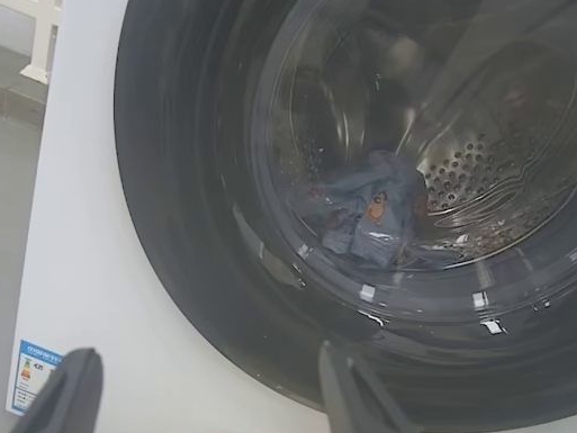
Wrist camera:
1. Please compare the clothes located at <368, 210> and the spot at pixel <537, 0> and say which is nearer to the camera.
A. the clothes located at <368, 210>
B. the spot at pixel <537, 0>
B.
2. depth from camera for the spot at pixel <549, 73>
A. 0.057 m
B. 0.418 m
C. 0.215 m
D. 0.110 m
B.
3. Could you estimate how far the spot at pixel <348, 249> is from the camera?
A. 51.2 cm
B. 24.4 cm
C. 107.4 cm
A.
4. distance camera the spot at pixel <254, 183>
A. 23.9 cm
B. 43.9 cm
B.
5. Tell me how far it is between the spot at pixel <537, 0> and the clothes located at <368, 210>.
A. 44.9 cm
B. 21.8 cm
B.
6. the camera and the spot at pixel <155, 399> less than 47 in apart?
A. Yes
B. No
A.
